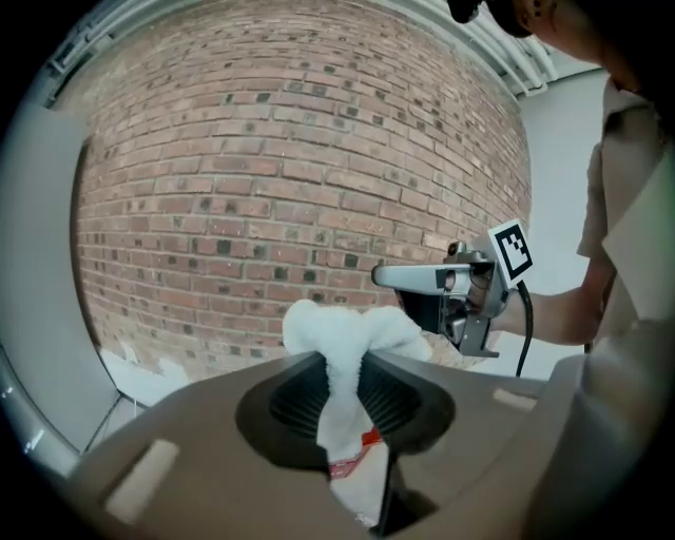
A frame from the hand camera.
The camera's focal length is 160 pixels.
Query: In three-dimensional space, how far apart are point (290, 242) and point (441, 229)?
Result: 21.1 in
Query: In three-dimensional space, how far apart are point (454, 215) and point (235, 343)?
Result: 36.9 in
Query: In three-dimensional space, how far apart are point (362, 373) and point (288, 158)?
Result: 19.7 in
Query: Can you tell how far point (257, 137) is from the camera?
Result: 13.4 in
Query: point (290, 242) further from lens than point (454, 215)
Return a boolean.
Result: false
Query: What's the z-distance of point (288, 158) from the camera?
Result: 14.9 in
